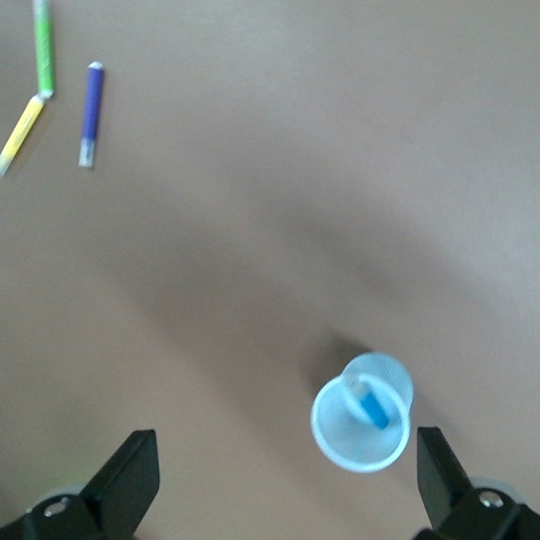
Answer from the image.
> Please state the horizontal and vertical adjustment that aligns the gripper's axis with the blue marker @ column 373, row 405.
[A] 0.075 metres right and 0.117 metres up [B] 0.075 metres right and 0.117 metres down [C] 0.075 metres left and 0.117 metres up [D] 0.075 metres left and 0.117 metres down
B
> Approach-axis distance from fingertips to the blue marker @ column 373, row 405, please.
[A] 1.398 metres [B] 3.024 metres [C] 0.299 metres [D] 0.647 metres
C
